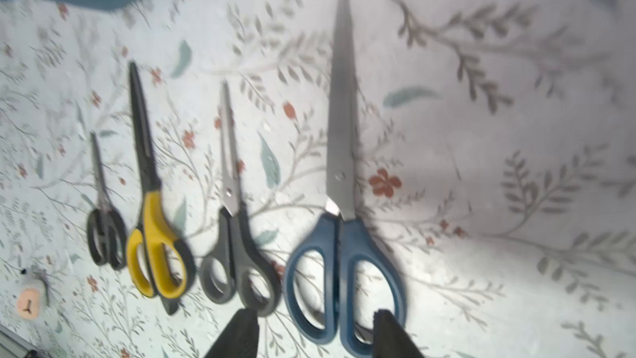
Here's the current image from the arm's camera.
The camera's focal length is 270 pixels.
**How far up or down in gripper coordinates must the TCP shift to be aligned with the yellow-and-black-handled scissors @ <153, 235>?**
4.4 cm down.

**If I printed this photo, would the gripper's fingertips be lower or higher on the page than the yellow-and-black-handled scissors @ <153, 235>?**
Lower.

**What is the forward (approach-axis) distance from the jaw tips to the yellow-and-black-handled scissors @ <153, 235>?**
Roughly 10.1 cm.

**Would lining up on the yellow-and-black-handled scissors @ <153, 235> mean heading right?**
No.

